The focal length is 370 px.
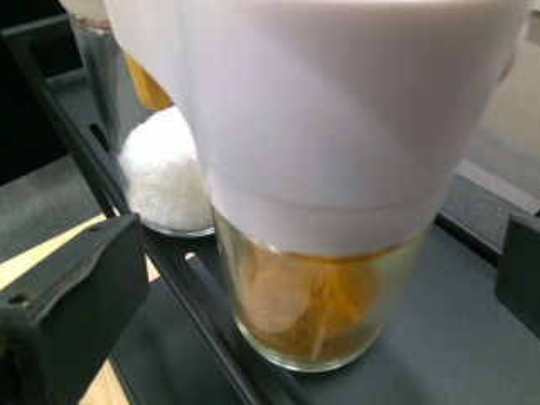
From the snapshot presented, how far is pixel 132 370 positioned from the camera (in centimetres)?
41.0

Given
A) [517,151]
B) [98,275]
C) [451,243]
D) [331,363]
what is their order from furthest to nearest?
[517,151] → [451,243] → [331,363] → [98,275]

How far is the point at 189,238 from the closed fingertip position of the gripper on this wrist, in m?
0.079

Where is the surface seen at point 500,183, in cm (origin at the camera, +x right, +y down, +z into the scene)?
(110.3, -9.3, 169.4)

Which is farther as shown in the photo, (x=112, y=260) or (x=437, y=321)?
(x=437, y=321)

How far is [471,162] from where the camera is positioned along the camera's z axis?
1.798 m

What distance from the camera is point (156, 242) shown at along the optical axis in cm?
16.6

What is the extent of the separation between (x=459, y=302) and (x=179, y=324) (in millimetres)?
361

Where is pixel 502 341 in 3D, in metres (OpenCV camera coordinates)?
(0.096, 0.058, 0.146)

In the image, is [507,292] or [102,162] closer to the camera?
[507,292]

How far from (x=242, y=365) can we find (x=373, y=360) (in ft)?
0.168

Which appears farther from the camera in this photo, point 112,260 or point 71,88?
point 71,88

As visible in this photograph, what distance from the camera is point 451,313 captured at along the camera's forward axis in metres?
0.154

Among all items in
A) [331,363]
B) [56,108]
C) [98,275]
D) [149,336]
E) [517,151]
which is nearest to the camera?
[98,275]

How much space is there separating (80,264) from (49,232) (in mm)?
1390

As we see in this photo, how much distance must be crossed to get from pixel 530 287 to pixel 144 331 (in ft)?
1.427

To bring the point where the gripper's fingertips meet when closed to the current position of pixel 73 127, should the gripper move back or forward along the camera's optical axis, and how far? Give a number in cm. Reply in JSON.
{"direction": "forward", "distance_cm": 12.8}

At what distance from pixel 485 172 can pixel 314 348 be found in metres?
1.942

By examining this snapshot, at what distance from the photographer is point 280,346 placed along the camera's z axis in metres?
0.121

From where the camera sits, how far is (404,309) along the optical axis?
6.10 inches

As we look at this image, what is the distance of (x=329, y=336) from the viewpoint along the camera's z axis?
113 mm

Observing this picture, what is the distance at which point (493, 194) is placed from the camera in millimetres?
1639

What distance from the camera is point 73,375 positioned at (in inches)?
2.64

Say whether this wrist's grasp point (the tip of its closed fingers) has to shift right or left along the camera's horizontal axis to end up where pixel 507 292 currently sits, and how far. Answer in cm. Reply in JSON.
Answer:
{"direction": "right", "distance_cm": 4.4}

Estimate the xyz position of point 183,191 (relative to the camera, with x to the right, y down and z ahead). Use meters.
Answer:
(-0.035, -0.004, 0.152)

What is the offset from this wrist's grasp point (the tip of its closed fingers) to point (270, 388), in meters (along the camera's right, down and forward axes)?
(-0.014, 0.057, 0.013)
